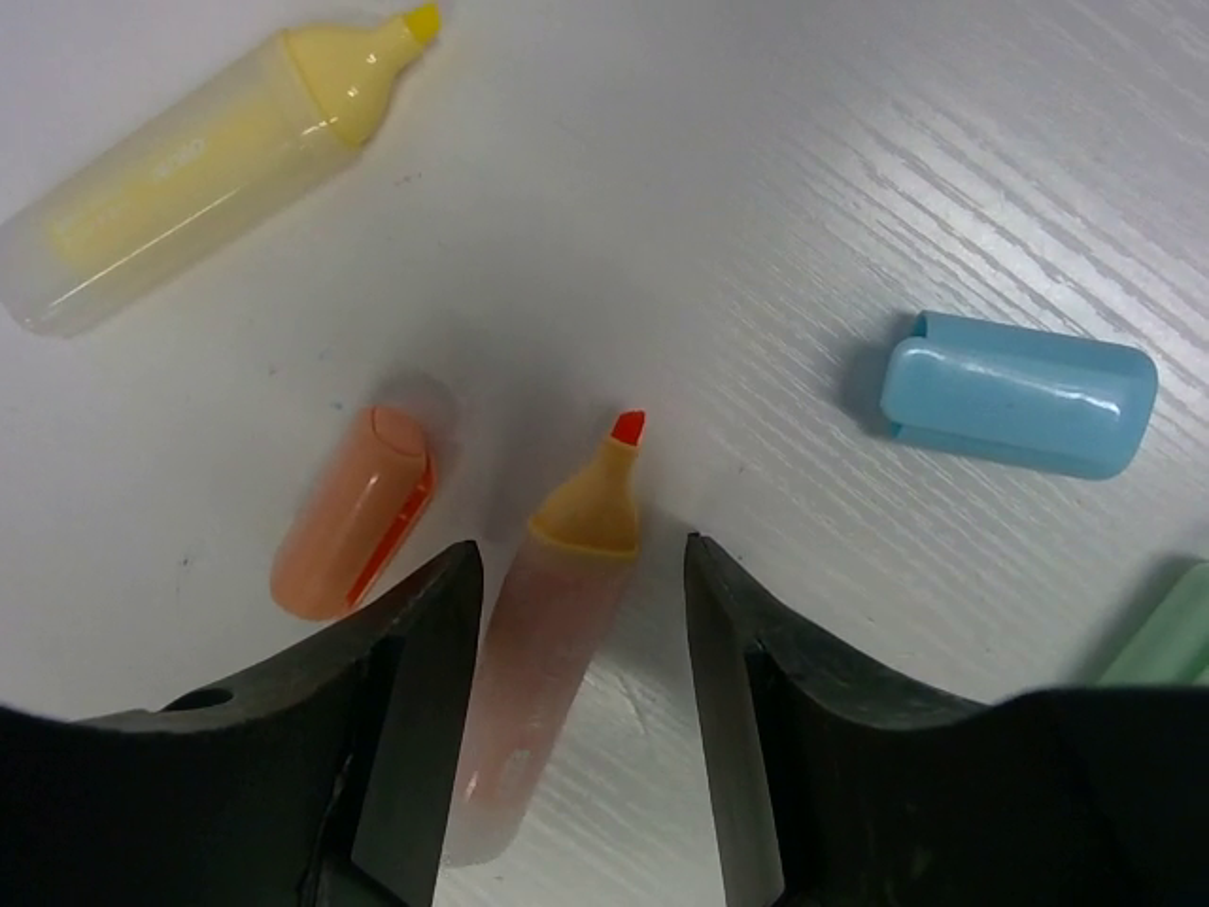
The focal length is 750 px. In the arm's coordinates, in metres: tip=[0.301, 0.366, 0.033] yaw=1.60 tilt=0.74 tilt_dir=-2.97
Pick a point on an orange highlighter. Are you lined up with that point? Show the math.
Orange highlighter: at (563, 584)
Spot straight below the gripper: (582, 555)
Error right in the picture ~ -0.001 m
Error up in the picture ~ -0.003 m
Picture right, in the arm's axes = (cos(yaw), sin(yaw)) = (cos(1.60), sin(1.60)) = (-0.029, 1.000)
Picture up, in the arm's axes = (-sin(yaw), cos(yaw)) = (-1.000, -0.029)
Move = error right * picture right + error up * picture up = -0.001 * (-0.029, 1.000) + (-0.003) * (-1.000, -0.029) = (0.003, -0.001) m
Goal = tip + move = (0.301, 0.366) + (0.003, -0.001) = (0.304, 0.365) m
Length of the move = sqrt(0.003**2 + (-0.001)**2) = 0.003 m
Lined up (within 0.02 m)? 0.003 < 0.02, so yes
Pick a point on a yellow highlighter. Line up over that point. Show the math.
Yellow highlighter: at (291, 112)
Spot straight below the gripper: (582, 555)
Error right in the picture ~ -0.048 m
Error up in the picture ~ 0.082 m
Picture right, in the arm's axes = (cos(yaw), sin(yaw)) = (cos(1.60), sin(1.60)) = (-0.029, 1.000)
Picture up, in the arm's axes = (-sin(yaw), cos(yaw)) = (-1.000, -0.029)
Move = error right * picture right + error up * picture up = -0.048 * (-0.029, 1.000) + 0.082 * (-1.000, -0.029) = (-0.081, -0.050) m
Goal = tip + move = (0.301, 0.366) + (-0.081, -0.050) = (0.220, 0.316) m
Length of the move = sqrt((-0.081)**2 + (-0.050)**2) = 0.095 m
Lined up before the move (within 0.02 m)? 0.095 >= 0.02, so no
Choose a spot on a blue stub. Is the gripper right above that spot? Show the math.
Blue stub: at (1026, 397)
Spot straight below the gripper: (582, 555)
Error right in the picture ~ 0.077 m
Error up in the picture ~ 0.032 m
Picture right, in the arm's axes = (cos(yaw), sin(yaw)) = (cos(1.60), sin(1.60)) = (-0.029, 1.000)
Picture up, in the arm's axes = (-sin(yaw), cos(yaw)) = (-1.000, -0.029)
Move = error right * picture right + error up * picture up = 0.077 * (-0.029, 1.000) + 0.032 * (-1.000, -0.029) = (-0.034, 0.076) m
Goal = tip + move = (0.301, 0.366) + (-0.034, 0.076) = (0.267, 0.442) m
Length of the move = sqrt((-0.034)**2 + 0.076**2) = 0.083 m
Lined up (within 0.02 m)? 0.083 >= 0.02, so no
